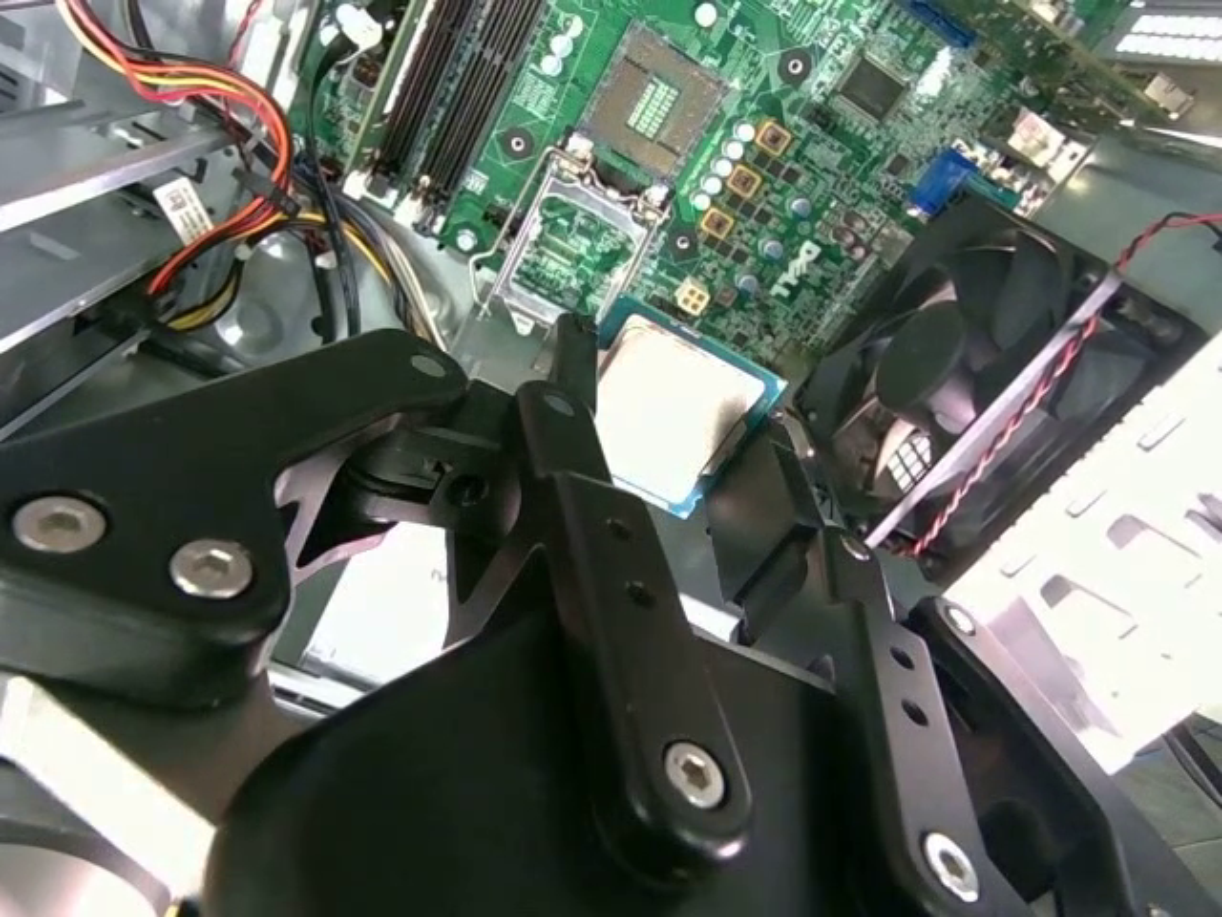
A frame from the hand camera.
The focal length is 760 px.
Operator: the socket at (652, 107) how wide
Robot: Approximately 4.3 centimetres
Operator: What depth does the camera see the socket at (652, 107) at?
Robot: Approximately 27.9 centimetres
